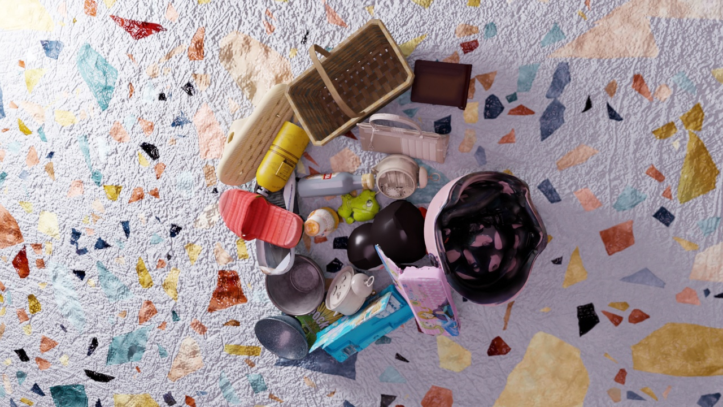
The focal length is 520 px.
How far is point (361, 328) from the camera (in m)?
1.097
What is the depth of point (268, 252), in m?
1.146
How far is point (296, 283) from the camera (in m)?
1.164
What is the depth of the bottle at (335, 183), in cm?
113.2
